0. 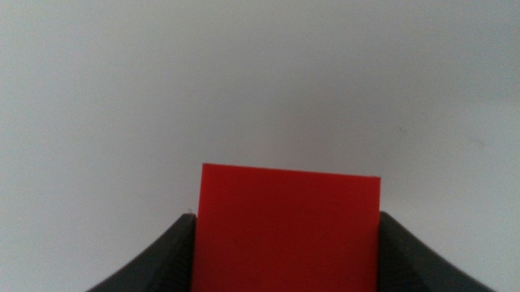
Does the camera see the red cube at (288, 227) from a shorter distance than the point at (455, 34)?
Yep
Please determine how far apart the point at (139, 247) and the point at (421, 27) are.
18.5 cm
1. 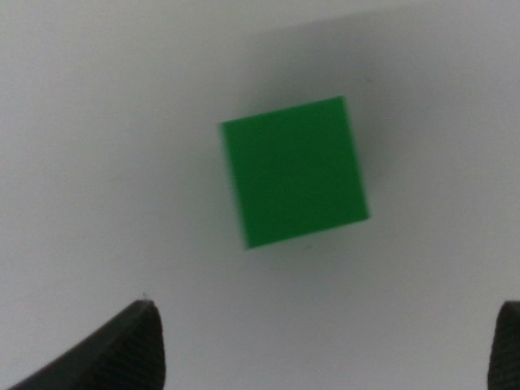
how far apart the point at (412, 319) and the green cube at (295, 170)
10.5 cm
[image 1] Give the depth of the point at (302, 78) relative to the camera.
25.7 cm
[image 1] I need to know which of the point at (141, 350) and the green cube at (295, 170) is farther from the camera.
The green cube at (295, 170)
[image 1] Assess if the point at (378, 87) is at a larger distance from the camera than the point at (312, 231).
Yep
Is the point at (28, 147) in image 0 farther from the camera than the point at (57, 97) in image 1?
Nope
